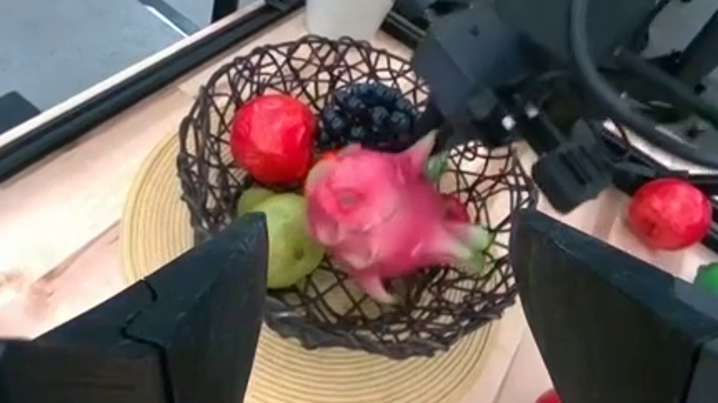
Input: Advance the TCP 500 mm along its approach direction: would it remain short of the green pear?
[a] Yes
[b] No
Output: b
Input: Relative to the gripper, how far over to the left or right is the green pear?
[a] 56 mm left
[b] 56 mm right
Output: a
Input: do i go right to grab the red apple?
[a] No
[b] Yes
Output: a
